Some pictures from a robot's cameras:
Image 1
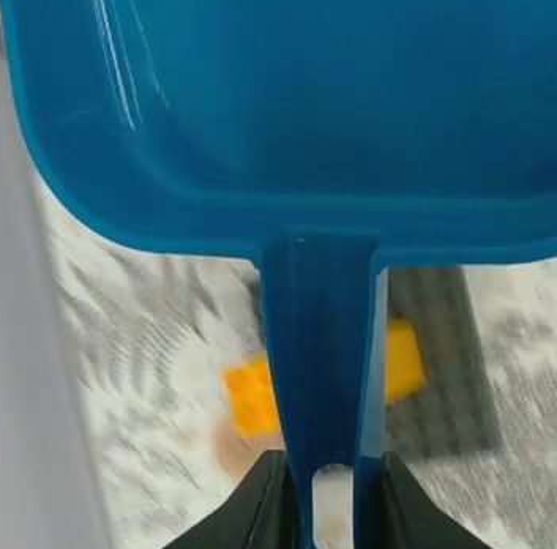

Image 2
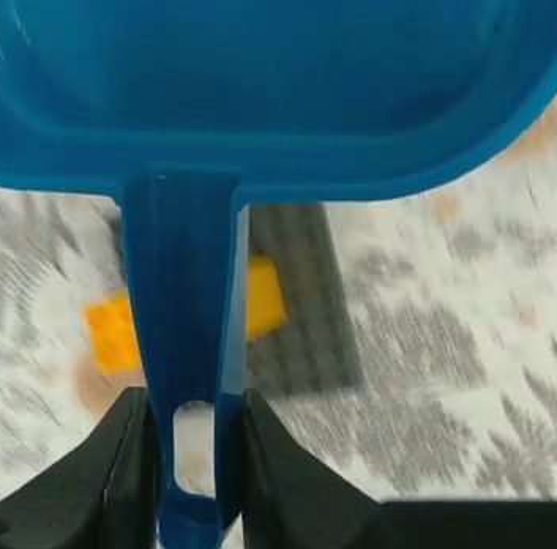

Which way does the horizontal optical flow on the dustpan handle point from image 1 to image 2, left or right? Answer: left
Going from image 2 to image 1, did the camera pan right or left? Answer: left
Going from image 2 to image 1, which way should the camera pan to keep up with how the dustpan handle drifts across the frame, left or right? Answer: right
